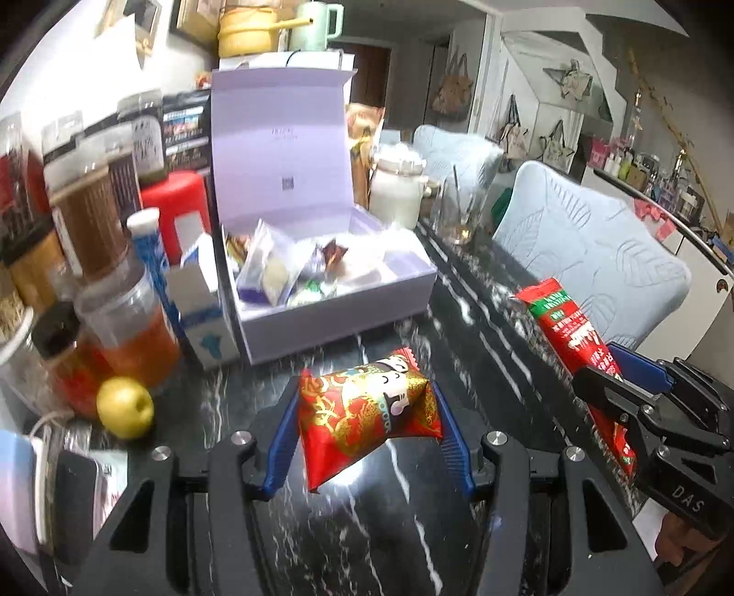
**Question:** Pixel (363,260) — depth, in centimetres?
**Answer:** 36.3 centimetres

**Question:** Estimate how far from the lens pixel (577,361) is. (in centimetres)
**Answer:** 12.2 centimetres

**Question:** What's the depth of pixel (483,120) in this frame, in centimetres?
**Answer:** 157.4 centimetres

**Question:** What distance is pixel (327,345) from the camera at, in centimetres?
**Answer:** 29.3 centimetres

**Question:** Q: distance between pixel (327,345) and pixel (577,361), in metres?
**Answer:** 0.232 metres

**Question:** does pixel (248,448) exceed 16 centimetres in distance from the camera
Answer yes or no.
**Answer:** no

